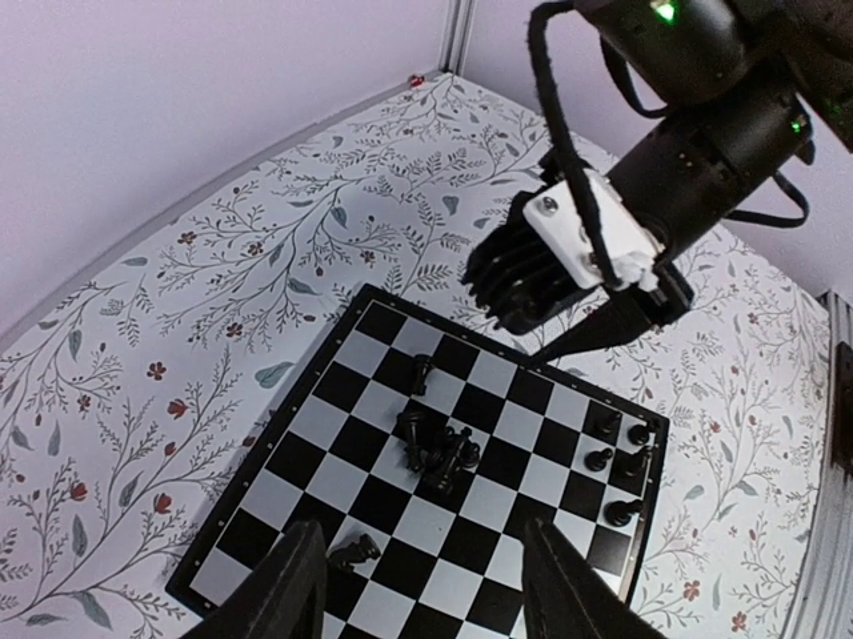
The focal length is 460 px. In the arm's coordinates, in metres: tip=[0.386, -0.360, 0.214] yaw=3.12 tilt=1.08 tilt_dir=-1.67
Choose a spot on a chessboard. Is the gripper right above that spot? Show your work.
Chessboard: pixel (533, 400)
Where the gripper would land: (383, 579)
Error right in the picture ≈ 0.109 m
Error up in the picture ≈ 0.130 m
Picture right, in the arm's axes = (cos(yaw), sin(yaw)) = (cos(3.12), sin(3.12)) = (-1.000, 0.022)
Picture up, in the arm's axes = (-sin(yaw), cos(yaw)) = (-0.022, -1.000)
Move = error right × picture right + error up × picture up = 0.109 × (-1.000, 0.022) + 0.130 × (-0.022, -1.000) = (-0.112, -0.128) m
Target = tip + move = (0.386, -0.360) + (-0.112, -0.128) = (0.274, -0.488) m
Distance to move = √((-0.112)² + (-0.128)²) = 0.170 m
Lined up (within 0.02 m)? 0.170 ≥ 0.02, so no
